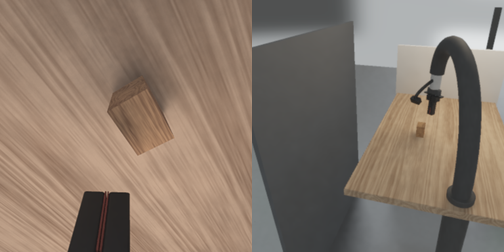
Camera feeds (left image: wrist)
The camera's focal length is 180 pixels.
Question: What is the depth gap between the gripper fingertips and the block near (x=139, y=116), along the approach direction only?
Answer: 5.4 cm

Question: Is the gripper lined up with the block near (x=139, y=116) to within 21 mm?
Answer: no

